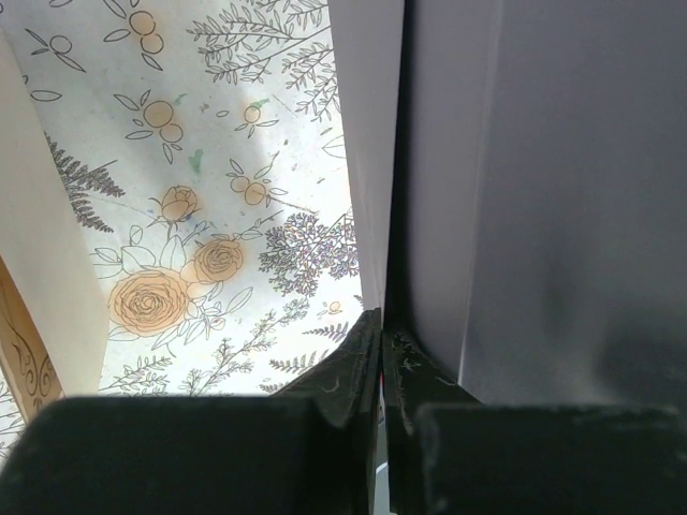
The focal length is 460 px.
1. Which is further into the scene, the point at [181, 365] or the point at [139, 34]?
point at [181, 365]
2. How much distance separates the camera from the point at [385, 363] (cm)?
9.9
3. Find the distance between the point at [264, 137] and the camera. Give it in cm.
24.5
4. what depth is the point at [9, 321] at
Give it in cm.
13.4
